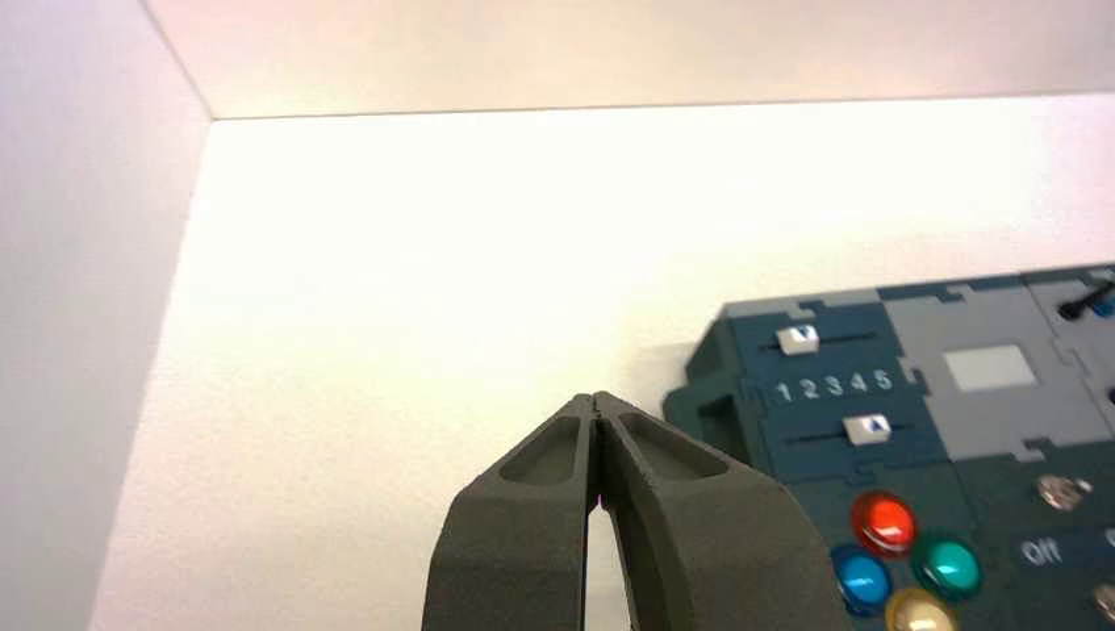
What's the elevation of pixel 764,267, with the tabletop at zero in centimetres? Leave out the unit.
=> 0.0
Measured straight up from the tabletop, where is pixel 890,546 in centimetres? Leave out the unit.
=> 9.3
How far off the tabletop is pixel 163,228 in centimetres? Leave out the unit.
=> 2.3
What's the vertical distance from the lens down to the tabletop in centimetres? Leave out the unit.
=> 39.0
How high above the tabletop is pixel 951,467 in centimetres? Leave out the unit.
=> 8.6
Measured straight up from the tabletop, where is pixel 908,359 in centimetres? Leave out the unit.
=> 8.6
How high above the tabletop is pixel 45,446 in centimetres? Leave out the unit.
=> 6.5
